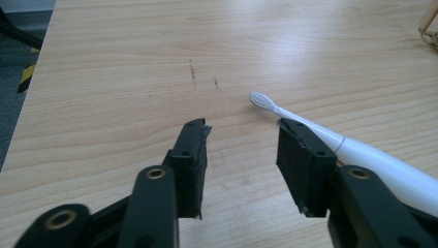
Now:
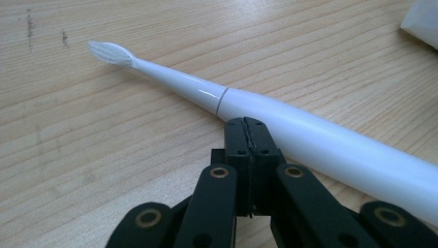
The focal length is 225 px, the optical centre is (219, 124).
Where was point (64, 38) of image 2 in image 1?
[216, 83]
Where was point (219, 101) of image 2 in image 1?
[340, 145]
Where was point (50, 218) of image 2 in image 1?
[223, 203]
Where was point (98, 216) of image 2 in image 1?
[254, 208]
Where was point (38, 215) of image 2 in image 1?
[215, 199]
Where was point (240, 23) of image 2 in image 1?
[336, 90]
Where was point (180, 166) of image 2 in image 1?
hidden
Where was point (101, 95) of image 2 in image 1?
[246, 126]
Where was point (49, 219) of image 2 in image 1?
[222, 203]
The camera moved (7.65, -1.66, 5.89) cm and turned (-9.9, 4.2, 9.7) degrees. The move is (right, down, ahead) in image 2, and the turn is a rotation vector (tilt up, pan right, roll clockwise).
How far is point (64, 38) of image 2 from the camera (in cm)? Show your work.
In image 1: (216, 83)
Lens distortion: small
With the camera's turn undone = (216, 83) rotated by (9.9, -4.2, -9.7) degrees = (188, 44)
Parallax in x = 188 - 64 = 124 px
Pixels from centre = 188 - 219 = -31 px
Depth = (focal length * move right - pixels from centre * move ahead) / parallax = (225 * 7.65 - (-31) * 5.89) / 124 = (1721.25 - (-182.59)) / 124 = 1903.84 / 124 = 15.4 cm
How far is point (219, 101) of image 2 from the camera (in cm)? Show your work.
In image 1: (340, 145)
Lens distortion: small
With the camera's turn undone = (340, 145) rotated by (9.9, -4.2, -9.7) degrees = (319, 87)
Parallax in x = 319 - 219 = 100 px
Pixels from centre = 319 - 219 = 100 px
Depth = (focal length * move right - pixels from centre * move ahead) / parallax = (225 * 7.65 - 100 * 5.89) / 100 = (1721.25 - 589) / 100 = 1132.25 / 100 = 11.3 cm
